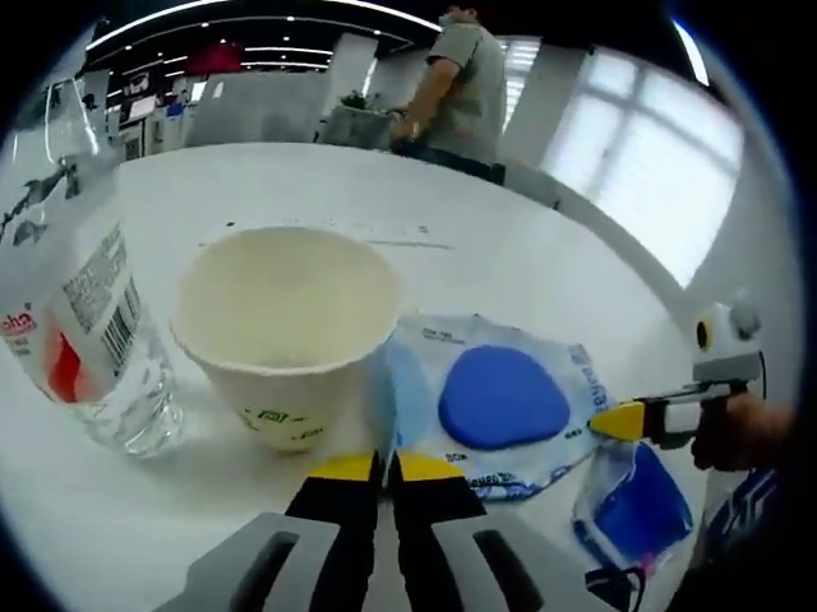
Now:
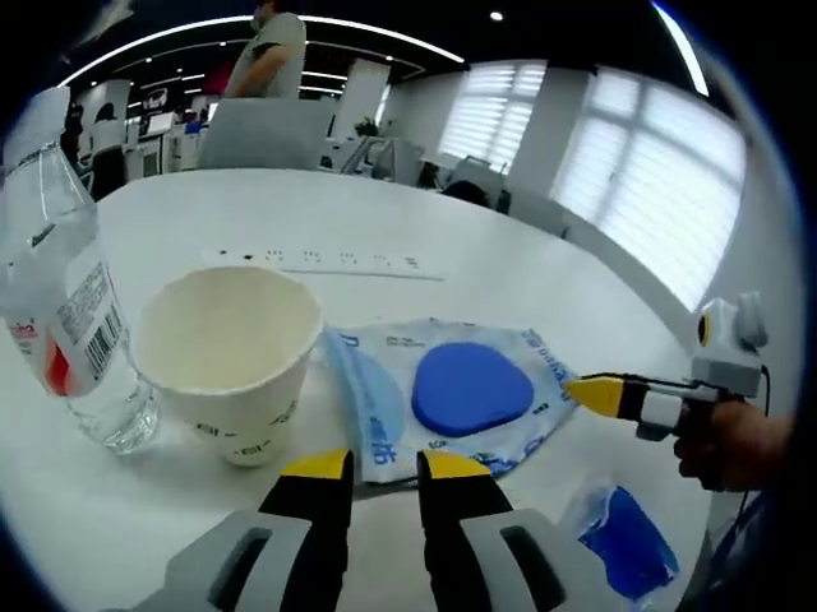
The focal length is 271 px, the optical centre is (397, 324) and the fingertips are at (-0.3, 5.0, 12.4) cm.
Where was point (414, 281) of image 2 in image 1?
[427, 249]
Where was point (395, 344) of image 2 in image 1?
[431, 338]
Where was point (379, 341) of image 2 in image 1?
[416, 331]
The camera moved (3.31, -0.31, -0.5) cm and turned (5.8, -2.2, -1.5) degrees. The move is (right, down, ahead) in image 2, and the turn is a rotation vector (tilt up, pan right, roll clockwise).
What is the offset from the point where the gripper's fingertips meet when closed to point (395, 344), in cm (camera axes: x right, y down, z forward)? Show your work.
In image 1: (431, 338)
Lens distortion: small
With the camera's turn undone = (431, 338) rotated by (-5.8, 2.2, 1.5) degrees = (441, 367)
Disparity in x = 441 - 395 = 46 px
Pixels from centre = 441 - 397 = 44 px
Depth = (focal length · move right - pixels from centre · move ahead) / disparity = (271 · 3.31 - 44 · (-0.5)) / 46 = (897.01 - (-22)) / 46 = 919.01 / 46 = 20.0 cm
Right of the camera = (x - centre x) · depth / focal length = (395 - 397) · 20.0 / 271 = -0.1 cm
Down from the camera = (y - centre y) · depth / focal length = (344 - 324) · 20.0 / 271 = 1.5 cm
From the fingertips = (right, down, depth) - fingertips = (-0.1, 1.5, 20.0) - (-0.3, 5.0, 12.4) = (0.2, -3.5, 7.6) cm
Is that point where the fingertips would close? no
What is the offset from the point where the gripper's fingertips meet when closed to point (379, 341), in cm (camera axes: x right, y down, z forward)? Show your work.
In image 1: (416, 331)
Lens distortion: small
With the camera's turn undone = (416, 331) rotated by (-5.8, 2.2, 1.5) degrees = (426, 359)
Disparity in x = 426 - 379 = 47 px
Pixels from centre = 426 - 397 = 29 px
Depth = (focal length · move right - pixels from centre · move ahead) / disparity = (271 · 3.31 - 29 · (-0.5)) / 47 = (897.01 - (-14.5)) / 47 = 911.51 / 47 = 19.4 cm
Right of the camera = (x - centre x) · depth / focal length = (379 - 397) · 19.4 / 271 = -1.3 cm
Down from the camera = (y - centre y) · depth / focal length = (341 - 324) · 19.4 / 271 = 1.2 cm
From the fingertips = (right, down, depth) - fingertips = (-1.3, 1.2, 19.4) - (-0.3, 5.0, 12.4) = (-1.0, -3.8, 7.0) cm
Is that point where the fingertips would close? no
